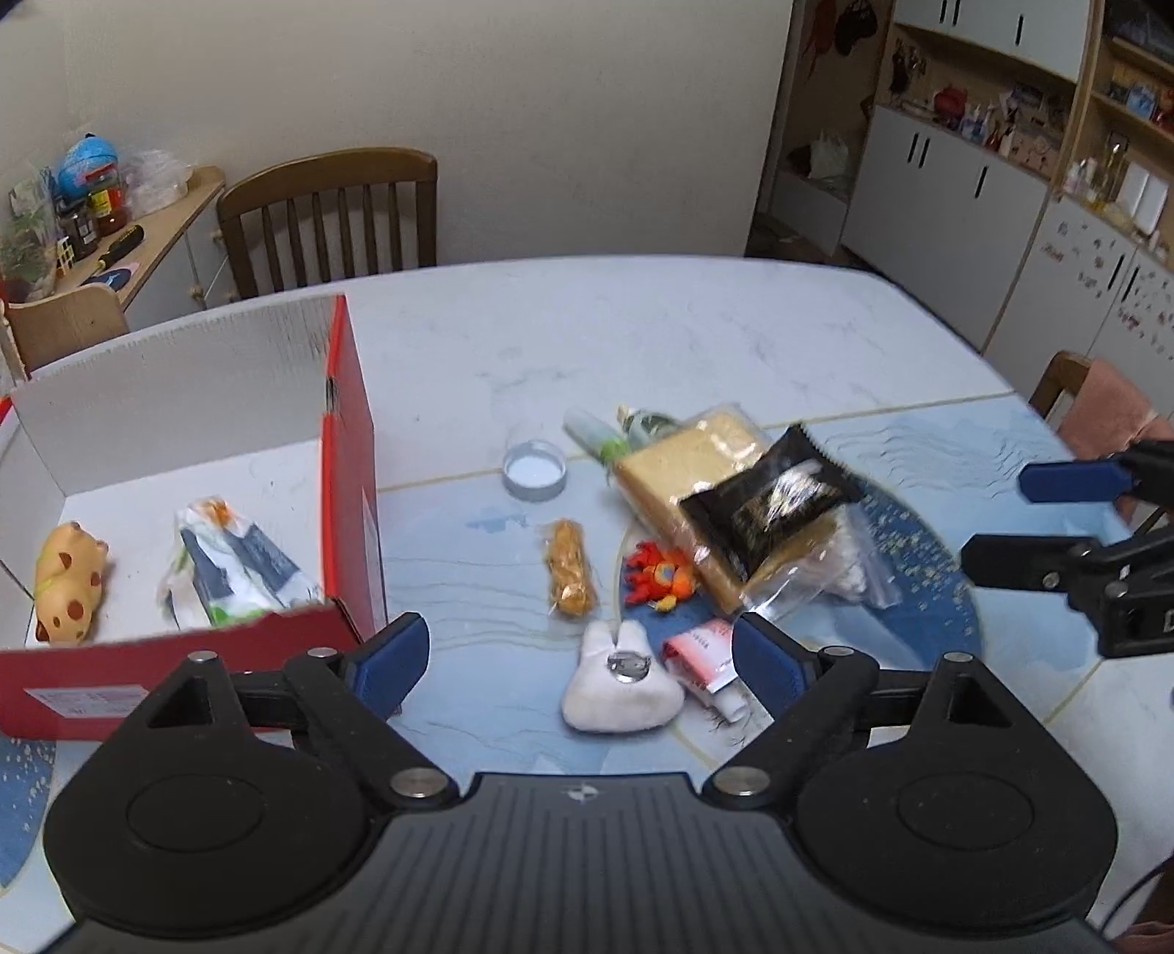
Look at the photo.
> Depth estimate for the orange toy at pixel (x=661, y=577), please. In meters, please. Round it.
0.28
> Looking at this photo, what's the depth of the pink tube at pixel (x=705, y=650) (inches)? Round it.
9
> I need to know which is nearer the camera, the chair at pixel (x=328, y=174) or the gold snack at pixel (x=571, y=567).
gold snack
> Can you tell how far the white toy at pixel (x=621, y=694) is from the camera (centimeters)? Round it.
23
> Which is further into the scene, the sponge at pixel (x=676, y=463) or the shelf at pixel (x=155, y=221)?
shelf
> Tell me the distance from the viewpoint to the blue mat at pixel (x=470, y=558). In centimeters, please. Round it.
30
